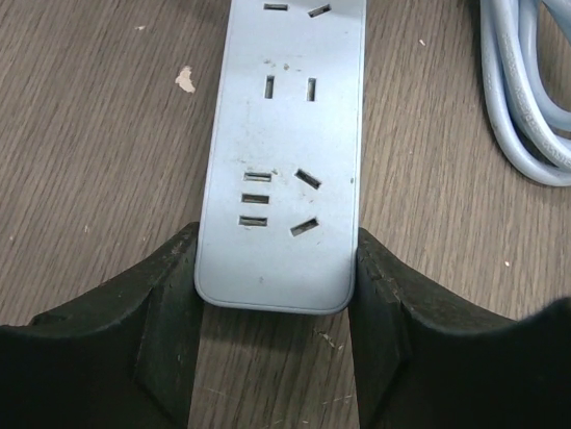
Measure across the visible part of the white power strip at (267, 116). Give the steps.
Actual size: about 4.2 cm
Opposite edges: (216, 113), (360, 123)
Apparent size = sqrt((360 - 216)^2 + (123 - 113)^2) = 144 px
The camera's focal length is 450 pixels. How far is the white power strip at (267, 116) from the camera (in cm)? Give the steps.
Distance = focal length * actual size / apparent size = 450 * 4.2 / 144 = 13.1 cm
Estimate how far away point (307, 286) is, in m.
0.12
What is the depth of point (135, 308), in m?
0.08
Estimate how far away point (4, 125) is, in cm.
15.3
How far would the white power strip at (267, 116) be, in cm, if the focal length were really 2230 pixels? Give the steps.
Distance = focal length * actual size / apparent size = 2230 * 4.2 / 144 = 65.0 cm
